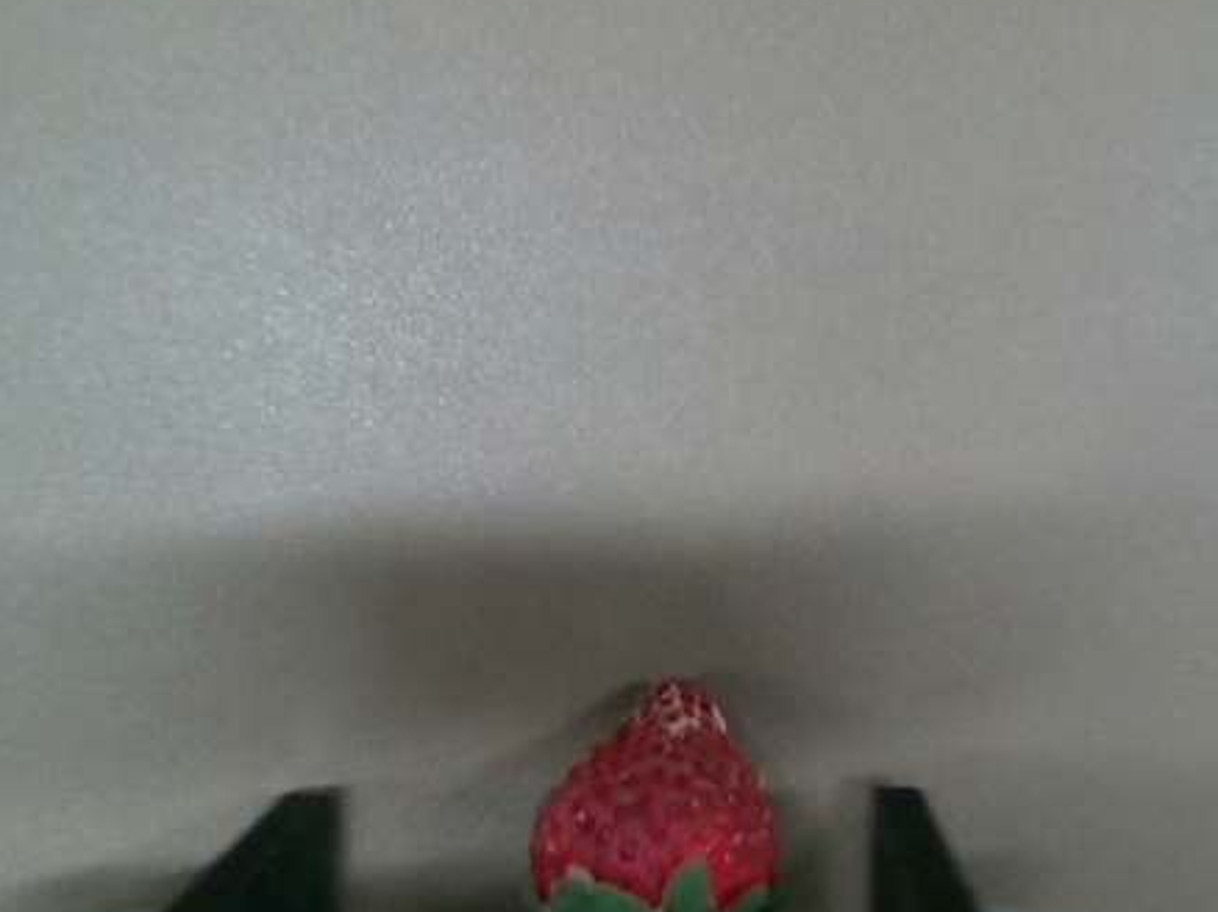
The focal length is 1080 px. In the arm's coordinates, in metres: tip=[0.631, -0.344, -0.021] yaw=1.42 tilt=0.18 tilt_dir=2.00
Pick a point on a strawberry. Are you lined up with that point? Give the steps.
Strawberry: at (652, 838)
Going straight down, the gripper lands at: (602, 825)
Gap right in the image ≈ 0.003 m
Gap up in the image ≈ 0.013 m
Image right, in the arm's axes = (cos(yaw), sin(yaw)) = (cos(1.42), sin(1.42)) = (0.150, 0.989)
Image up, in the arm's axes = (-sin(yaw), cos(yaw)) = (-0.989, 0.150)
Move = gap right · image right + gap up · image up = 0.003 · (0.150, 0.989) + 0.013 · (-0.989, 0.150) = (-0.012, 0.005) m
Goal = tip + move = (0.631, -0.344) + (-0.012, 0.005) = (0.619, -0.339) m
Distance to move = √((-0.012)² + 0.005²) = 0.013 m
Lined up (within 0.02 m)? 0.013 < 0.02, so yes
